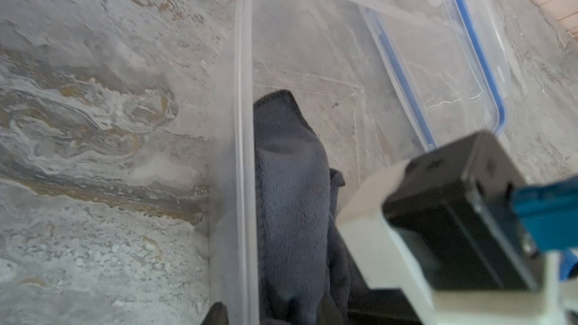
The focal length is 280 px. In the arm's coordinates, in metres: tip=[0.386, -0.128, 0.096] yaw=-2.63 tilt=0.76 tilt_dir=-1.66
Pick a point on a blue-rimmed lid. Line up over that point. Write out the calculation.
Blue-rimmed lid: at (438, 66)
Spot straight below the gripper: (209, 264)
Gap right in the picture: about 0.239 m
Gap up in the picture: about 0.166 m
Picture right, in the arm's axes = (cos(yaw), sin(yaw)) = (cos(-2.63), sin(-2.63)) = (-0.872, -0.490)
Picture up, in the arm's axes = (-sin(yaw), cos(yaw)) = (0.490, -0.872)
Move = gap right * picture right + gap up * picture up = 0.239 * (-0.872, -0.490) + 0.166 * (0.490, -0.872) = (-0.127, -0.262) m
Target = tip + move = (0.386, -0.128) + (-0.127, -0.262) = (0.259, -0.390) m
Length of the move = sqrt((-0.127)^2 + (-0.262)^2) = 0.291 m
Lined up to begin with (within 0.02 m)? 0.291 >= 0.02, so no
